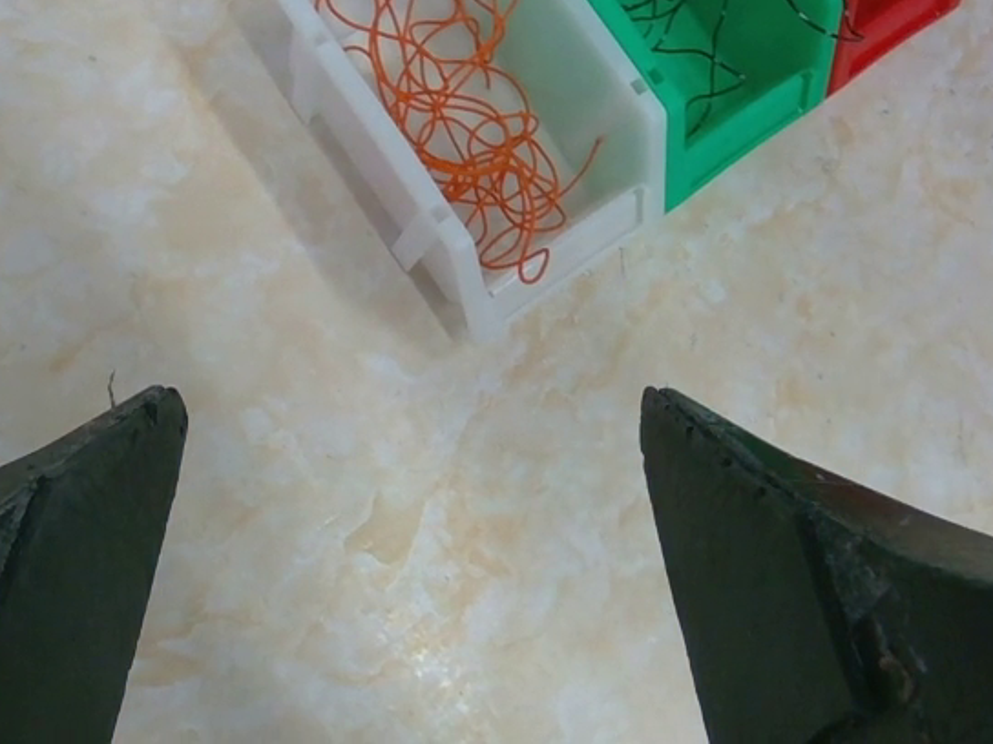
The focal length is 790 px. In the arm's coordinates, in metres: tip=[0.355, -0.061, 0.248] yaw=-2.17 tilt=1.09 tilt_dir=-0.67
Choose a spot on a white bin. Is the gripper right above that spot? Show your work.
White bin: at (592, 97)
Spot straight below the gripper: (343, 451)
Error right in the image: about 0.111 m
Error up in the image: about 0.163 m
Image right, in the arm's axes = (cos(yaw), sin(yaw)) = (cos(-2.17), sin(-2.17)) = (-0.564, -0.826)
Image up, in the arm's axes = (-sin(yaw), cos(yaw)) = (0.826, -0.564)
Move = error right * image right + error up * image up = 0.111 * (-0.564, -0.826) + 0.163 * (0.826, -0.564) = (0.072, -0.184) m
New position = tip + move = (0.355, -0.061) + (0.072, -0.184) = (0.427, -0.245) m
Length of the move = sqrt(0.072^2 + (-0.184)^2) = 0.198 m
Lined up (within 0.02 m)? 0.198 >= 0.02, so no
